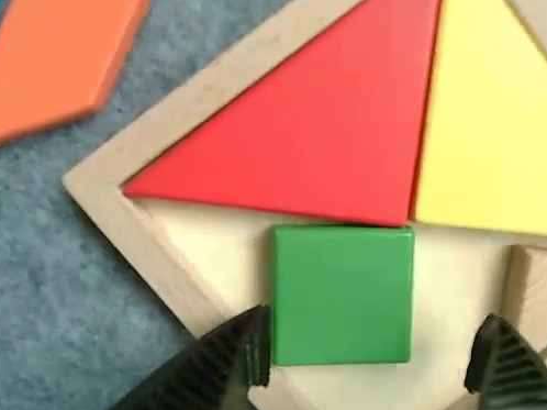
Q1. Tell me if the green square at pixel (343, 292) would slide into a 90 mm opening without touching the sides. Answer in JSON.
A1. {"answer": true}

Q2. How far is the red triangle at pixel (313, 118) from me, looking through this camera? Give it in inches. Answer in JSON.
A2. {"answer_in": 4.9}

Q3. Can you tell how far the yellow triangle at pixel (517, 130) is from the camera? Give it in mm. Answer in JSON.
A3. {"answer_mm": 129}

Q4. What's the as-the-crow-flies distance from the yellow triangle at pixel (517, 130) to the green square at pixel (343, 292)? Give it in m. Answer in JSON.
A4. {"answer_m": 0.062}

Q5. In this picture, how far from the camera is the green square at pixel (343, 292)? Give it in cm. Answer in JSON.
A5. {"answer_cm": 13.0}

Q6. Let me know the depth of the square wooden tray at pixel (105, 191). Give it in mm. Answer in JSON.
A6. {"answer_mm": 123}

